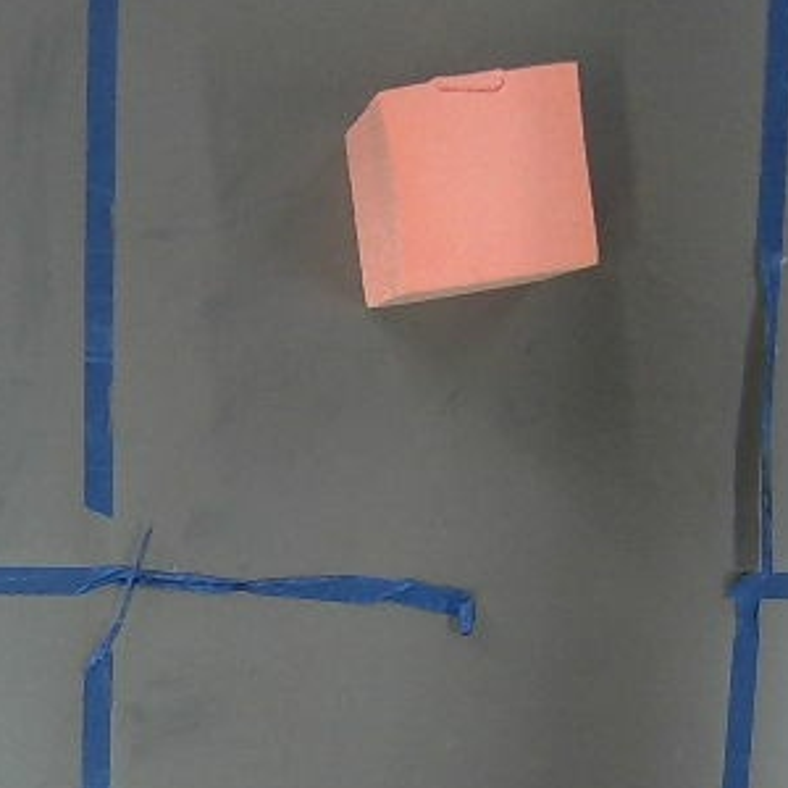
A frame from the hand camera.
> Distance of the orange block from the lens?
Roughly 0.369 metres from the viewpoint.
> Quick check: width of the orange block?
That'd be about 0.077 metres.
